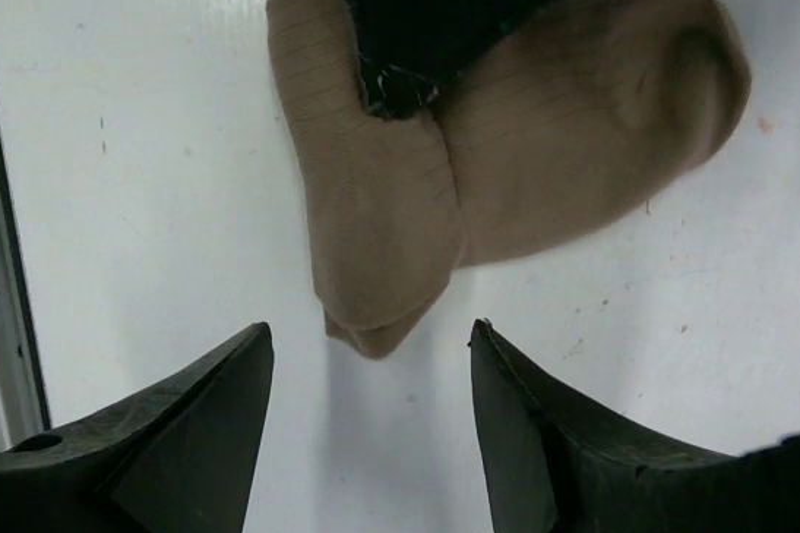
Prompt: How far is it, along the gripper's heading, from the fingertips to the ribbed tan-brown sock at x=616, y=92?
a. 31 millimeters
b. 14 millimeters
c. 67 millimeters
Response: c.

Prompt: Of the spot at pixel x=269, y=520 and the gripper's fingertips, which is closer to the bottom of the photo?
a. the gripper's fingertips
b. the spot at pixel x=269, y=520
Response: b.

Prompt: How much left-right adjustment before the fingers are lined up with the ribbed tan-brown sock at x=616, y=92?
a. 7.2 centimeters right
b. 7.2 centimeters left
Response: a.

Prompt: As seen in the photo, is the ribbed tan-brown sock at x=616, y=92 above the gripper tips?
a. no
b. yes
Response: b.

